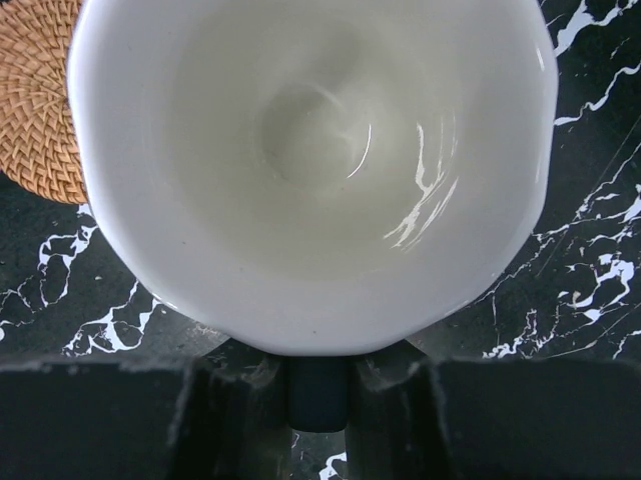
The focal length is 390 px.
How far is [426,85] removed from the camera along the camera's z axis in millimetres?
95

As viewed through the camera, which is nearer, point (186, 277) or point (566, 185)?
point (186, 277)

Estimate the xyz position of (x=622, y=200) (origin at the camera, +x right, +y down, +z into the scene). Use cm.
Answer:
(16.6, -2.4, 21.5)

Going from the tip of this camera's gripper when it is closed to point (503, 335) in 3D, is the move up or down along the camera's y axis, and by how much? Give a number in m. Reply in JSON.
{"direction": "down", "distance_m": 0.034}

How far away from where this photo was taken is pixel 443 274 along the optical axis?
0.264 ft

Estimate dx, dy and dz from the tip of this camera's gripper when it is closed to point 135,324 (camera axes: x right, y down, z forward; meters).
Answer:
(-0.104, 0.026, 0.070)

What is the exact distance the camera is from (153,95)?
2.95 inches

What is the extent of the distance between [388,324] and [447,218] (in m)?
0.027

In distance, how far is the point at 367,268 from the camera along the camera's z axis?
8.7cm

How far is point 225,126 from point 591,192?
0.677 ft

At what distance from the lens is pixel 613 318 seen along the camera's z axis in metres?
0.231

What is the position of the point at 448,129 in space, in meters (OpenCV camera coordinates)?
(0.029, -0.027, 0.091)

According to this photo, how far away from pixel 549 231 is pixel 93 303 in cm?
25.7

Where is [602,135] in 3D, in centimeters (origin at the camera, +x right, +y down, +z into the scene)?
(14.8, -5.8, 20.7)

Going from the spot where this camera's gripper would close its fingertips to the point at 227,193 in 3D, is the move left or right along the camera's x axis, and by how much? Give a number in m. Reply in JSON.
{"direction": "left", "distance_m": 0.022}

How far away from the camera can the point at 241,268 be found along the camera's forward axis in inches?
3.25

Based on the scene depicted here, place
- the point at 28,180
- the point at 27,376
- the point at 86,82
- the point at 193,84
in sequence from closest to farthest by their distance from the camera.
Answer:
1. the point at 27,376
2. the point at 86,82
3. the point at 193,84
4. the point at 28,180

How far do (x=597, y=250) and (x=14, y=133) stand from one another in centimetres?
31.4

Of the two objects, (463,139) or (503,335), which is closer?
(463,139)

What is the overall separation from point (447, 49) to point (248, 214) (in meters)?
0.058

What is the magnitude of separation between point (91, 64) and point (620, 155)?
0.247m

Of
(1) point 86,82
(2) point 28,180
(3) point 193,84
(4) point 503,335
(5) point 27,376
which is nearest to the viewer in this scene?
(5) point 27,376

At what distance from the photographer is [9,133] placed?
0.189m

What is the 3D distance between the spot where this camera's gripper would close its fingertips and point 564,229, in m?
0.155

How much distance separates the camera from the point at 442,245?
0.275 feet

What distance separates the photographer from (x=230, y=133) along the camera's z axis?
102 mm
